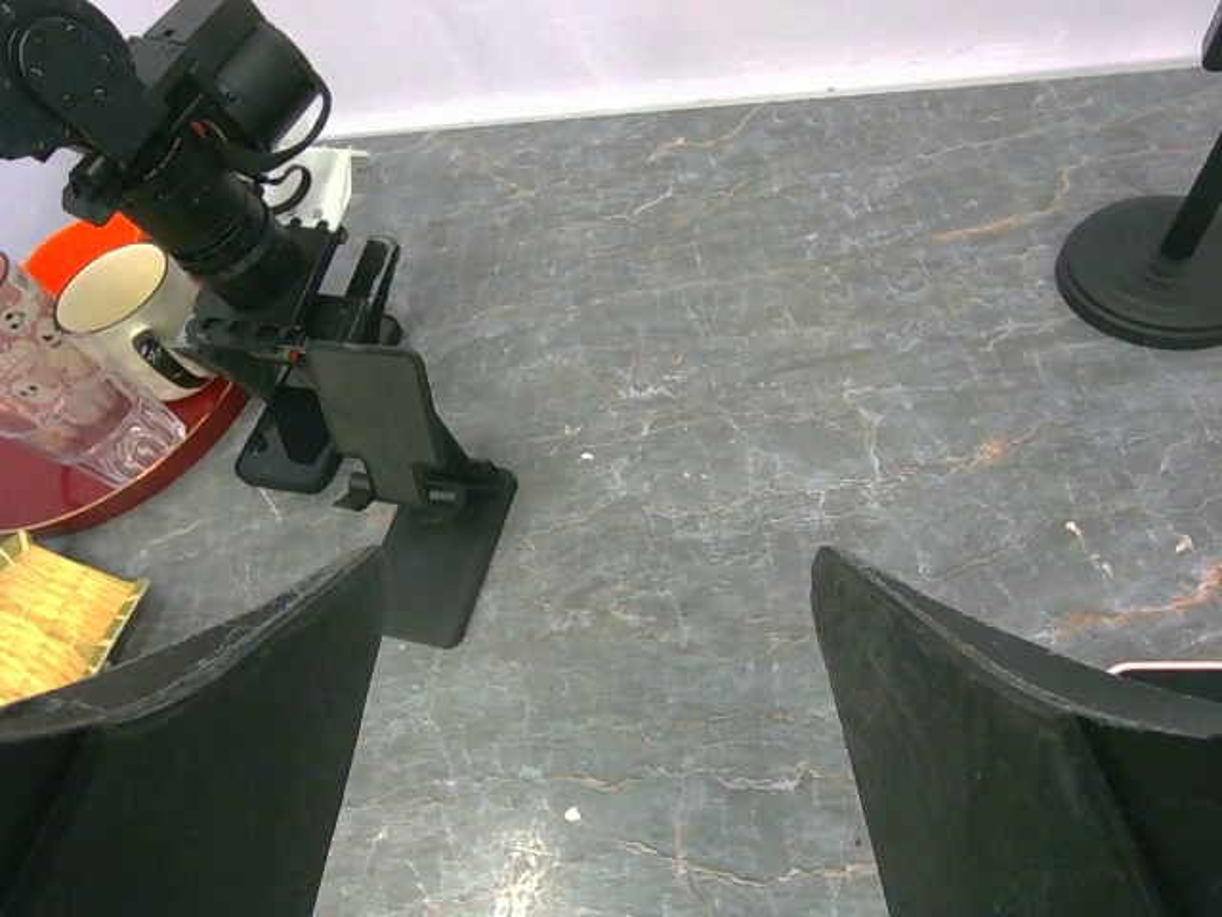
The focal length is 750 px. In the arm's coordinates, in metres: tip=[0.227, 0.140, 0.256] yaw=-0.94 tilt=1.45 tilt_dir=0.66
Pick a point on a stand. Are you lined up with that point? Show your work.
Stand: at (411, 469)
Spot straight below the gripper: (725, 785)
Error right in the image ≈ -0.142 m
Error up in the image ≈ 0.147 m
Image right, in the arm's axes = (cos(yaw), sin(yaw)) = (cos(-0.94), sin(-0.94)) = (0.590, -0.808)
Image up, in the arm's axes = (-sin(yaw), cos(yaw)) = (0.808, 0.590)
Move = error right * image right + error up * image up = -0.142 * (0.590, -0.808) + 0.147 * (0.808, 0.590) = (0.035, 0.201) m
Goal = tip + move = (0.227, 0.140) + (0.035, 0.201) = (0.262, 0.341) m
Length of the move = sqrt(0.035^2 + 0.201^2) = 0.204 m
Lined up (within 0.02 m)? 0.204 >= 0.02, so no
